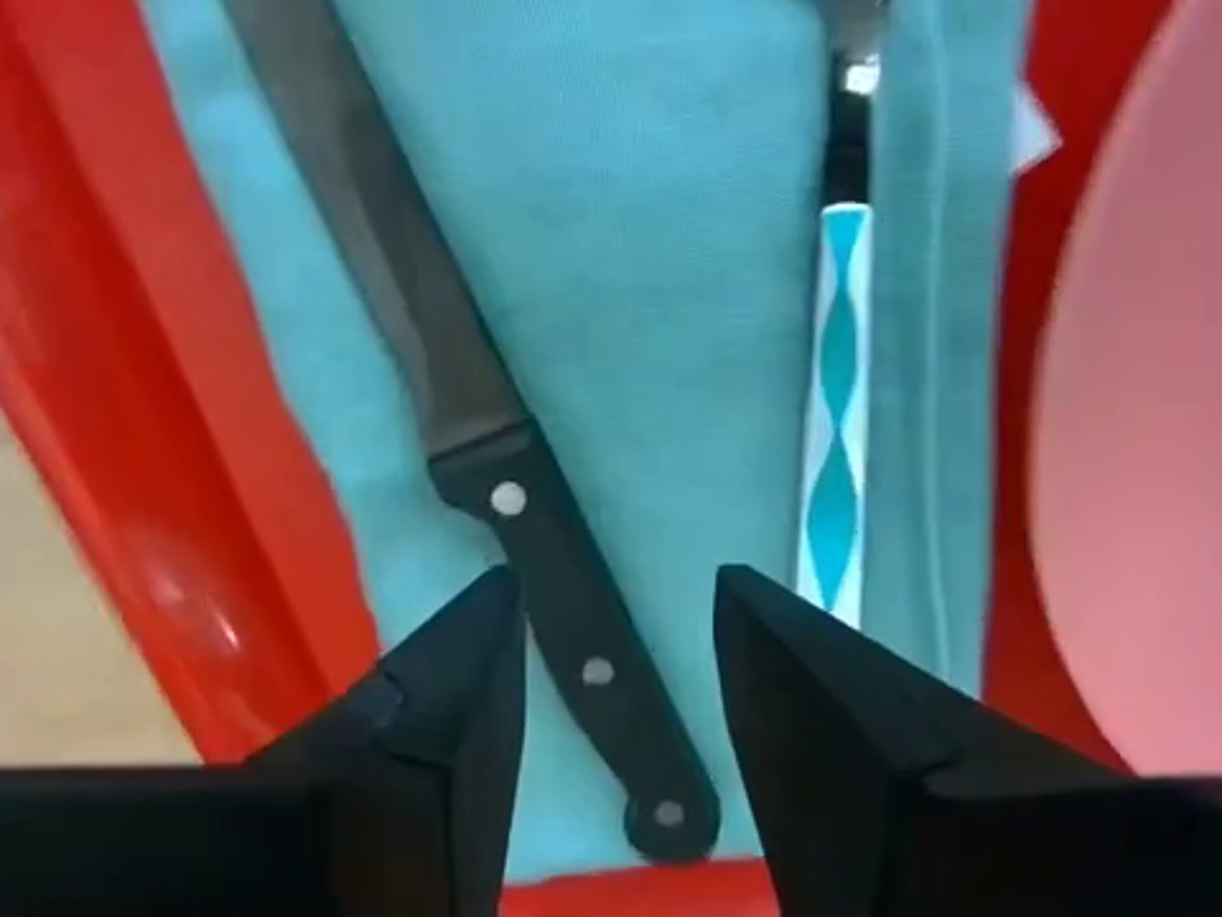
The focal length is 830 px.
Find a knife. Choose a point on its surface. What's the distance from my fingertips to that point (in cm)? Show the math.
Where the fingertips would meet: pixel (633, 610), depth ≈ 11.0 cm
Knife: pixel (490, 459), depth ≈ 14.9 cm
Forward = object depth - fingertip depth = 14.9 - 11.0 = 3.9 cm
Right of the fingertips ≈ -2.2 cm
Down from the fingertips ≈ -2.0 cm
Total distance = √(forward² + right² + down²) = √(3.9² + (-2.2)² + (-2.0)²) = 4.9 cm
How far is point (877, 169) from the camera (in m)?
0.131
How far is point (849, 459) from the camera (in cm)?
15.0
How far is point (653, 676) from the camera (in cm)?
16.7
